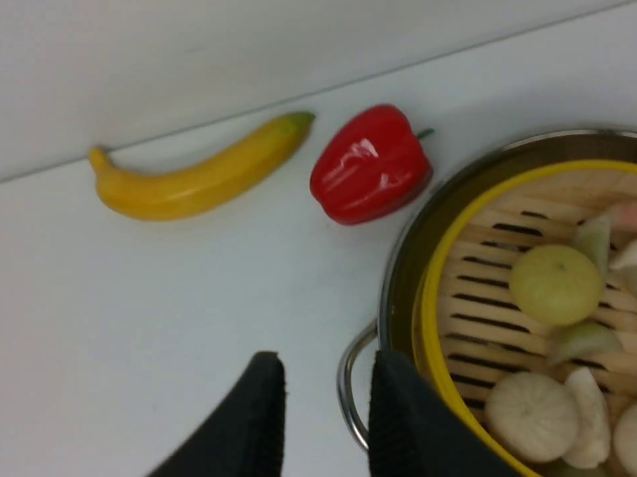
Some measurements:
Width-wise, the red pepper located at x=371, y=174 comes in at 0.08 metres.
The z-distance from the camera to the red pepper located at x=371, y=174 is 0.42 metres.
